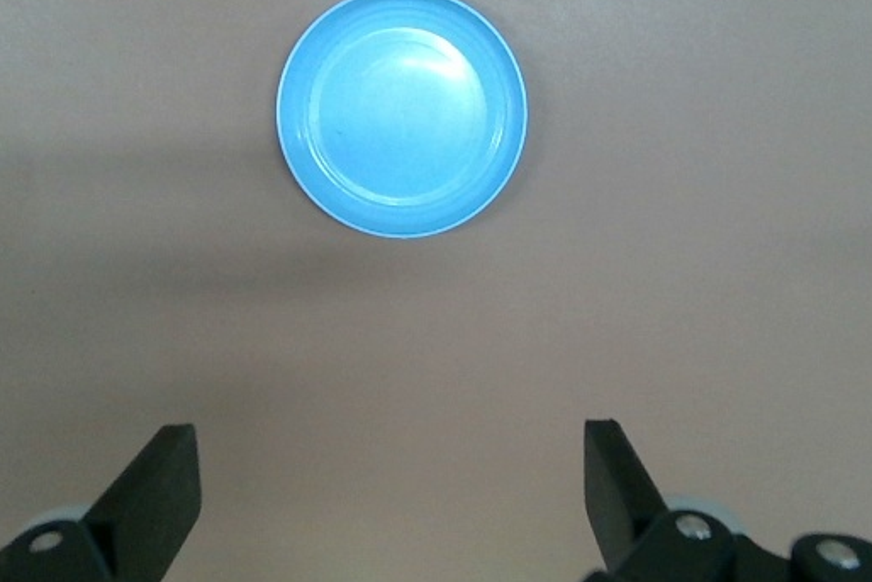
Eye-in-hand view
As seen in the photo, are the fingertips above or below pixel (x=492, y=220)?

Below.

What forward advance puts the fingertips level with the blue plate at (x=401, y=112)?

Approx. 38 cm.

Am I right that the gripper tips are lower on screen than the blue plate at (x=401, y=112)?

Yes.

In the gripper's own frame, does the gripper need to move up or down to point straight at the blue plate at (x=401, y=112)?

Up.

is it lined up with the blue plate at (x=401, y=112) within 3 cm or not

no

